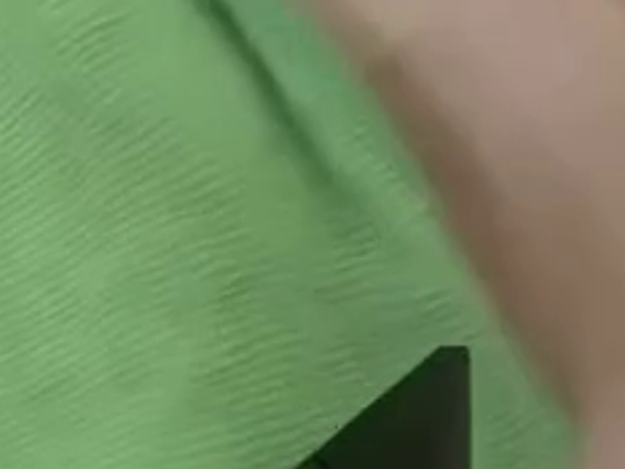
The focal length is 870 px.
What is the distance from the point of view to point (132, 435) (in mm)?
166

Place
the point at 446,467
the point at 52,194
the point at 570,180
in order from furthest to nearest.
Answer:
the point at 52,194
the point at 570,180
the point at 446,467

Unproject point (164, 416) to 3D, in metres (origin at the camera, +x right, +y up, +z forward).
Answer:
(-0.025, -0.032, 0.162)

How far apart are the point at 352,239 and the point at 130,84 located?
0.048 m

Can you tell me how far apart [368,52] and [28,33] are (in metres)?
0.060

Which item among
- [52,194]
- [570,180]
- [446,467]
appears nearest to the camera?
[446,467]

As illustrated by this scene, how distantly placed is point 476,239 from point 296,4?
5.2 cm

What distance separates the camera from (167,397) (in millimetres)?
161

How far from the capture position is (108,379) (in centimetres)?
16.7

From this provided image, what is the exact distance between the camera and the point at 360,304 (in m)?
0.141

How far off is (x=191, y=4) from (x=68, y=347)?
6.6 centimetres

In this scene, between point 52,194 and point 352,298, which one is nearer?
point 352,298

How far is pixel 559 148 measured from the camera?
0.458ft

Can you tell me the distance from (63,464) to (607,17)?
5.02 inches

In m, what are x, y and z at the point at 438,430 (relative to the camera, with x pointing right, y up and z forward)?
(0.012, -0.018, 0.080)

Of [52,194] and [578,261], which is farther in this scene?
[52,194]

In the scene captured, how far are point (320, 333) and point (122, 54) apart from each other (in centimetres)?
5.8

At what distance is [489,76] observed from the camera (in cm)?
14.3

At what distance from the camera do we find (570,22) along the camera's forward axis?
136 millimetres

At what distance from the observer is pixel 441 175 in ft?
0.487

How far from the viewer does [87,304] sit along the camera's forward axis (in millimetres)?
166

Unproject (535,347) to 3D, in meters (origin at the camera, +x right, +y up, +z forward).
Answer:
(0.038, -0.019, 0.145)
